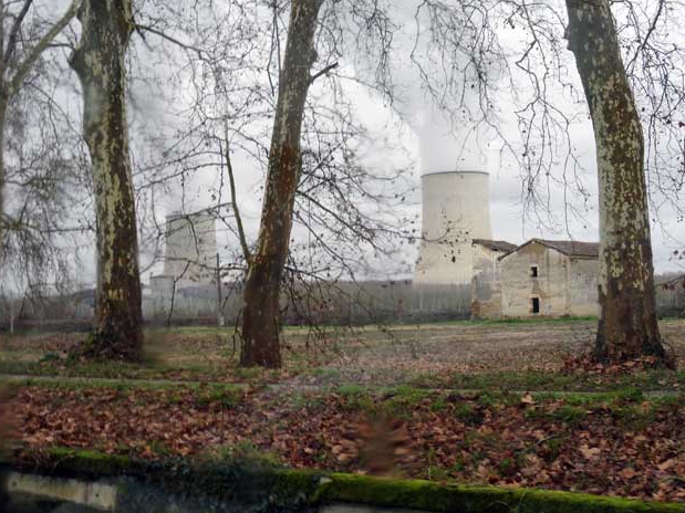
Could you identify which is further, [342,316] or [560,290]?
[560,290]

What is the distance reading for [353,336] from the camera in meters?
13.5

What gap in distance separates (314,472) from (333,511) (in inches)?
11.6

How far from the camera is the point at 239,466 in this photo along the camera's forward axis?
236 inches

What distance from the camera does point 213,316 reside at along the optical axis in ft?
70.5

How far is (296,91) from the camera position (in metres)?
11.4

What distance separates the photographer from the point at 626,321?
9808 mm

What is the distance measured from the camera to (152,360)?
1044 cm

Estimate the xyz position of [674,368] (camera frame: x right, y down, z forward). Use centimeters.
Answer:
(382, 129, 959)

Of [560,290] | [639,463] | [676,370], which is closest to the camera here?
[639,463]

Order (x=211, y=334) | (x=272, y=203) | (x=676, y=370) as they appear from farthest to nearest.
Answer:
(x=211, y=334) → (x=272, y=203) → (x=676, y=370)

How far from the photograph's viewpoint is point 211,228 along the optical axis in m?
13.2

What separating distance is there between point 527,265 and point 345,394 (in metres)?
39.0

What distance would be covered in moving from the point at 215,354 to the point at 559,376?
6824mm

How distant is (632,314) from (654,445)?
4314mm

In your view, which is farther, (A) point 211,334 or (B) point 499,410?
(A) point 211,334

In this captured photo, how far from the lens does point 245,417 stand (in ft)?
24.1

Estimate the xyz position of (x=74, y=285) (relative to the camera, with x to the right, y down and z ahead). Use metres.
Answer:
(-5.30, 0.58, 16.42)

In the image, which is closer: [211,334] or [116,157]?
[116,157]

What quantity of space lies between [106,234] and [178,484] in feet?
21.4

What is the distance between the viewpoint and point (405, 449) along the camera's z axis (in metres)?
6.13

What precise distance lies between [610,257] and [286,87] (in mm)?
4833

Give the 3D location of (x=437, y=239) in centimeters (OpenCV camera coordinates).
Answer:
(140, -25, 1224)
